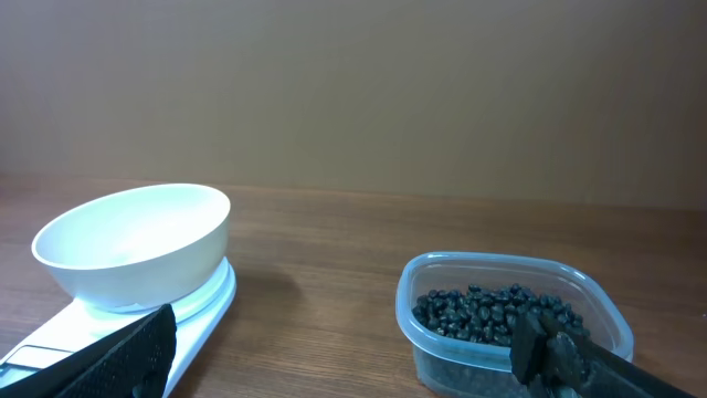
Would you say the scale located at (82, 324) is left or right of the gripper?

Left

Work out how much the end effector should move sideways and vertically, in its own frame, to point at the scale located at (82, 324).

0.247 m to the left, 0.169 m down

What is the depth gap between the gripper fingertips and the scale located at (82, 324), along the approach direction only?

About 0.174 m

